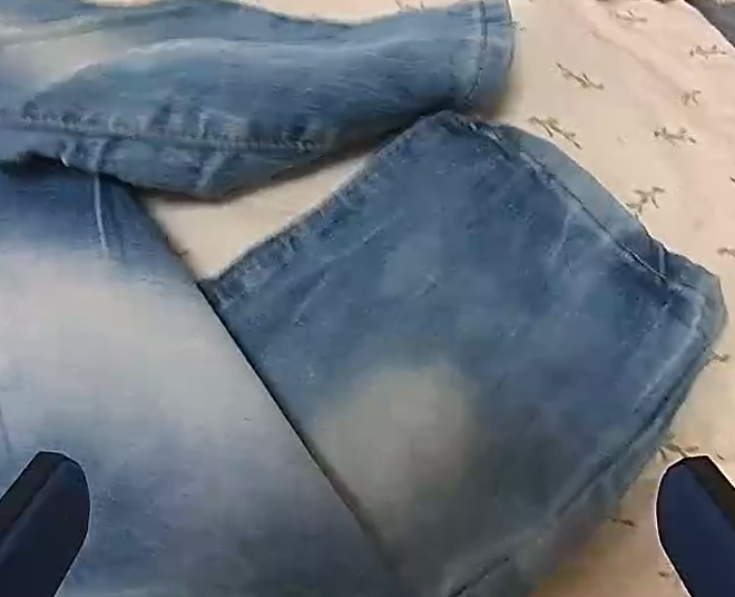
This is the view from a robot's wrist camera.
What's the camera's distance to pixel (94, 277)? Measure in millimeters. Roughly 230 mm.
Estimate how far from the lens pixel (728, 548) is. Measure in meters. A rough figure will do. That's 0.08 m.
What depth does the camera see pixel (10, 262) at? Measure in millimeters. About 236 mm from the camera.
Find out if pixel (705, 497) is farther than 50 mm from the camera yes
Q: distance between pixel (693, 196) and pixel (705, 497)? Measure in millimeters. About 242 mm, straight-line.
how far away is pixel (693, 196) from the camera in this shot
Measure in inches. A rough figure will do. It's 12 in away.
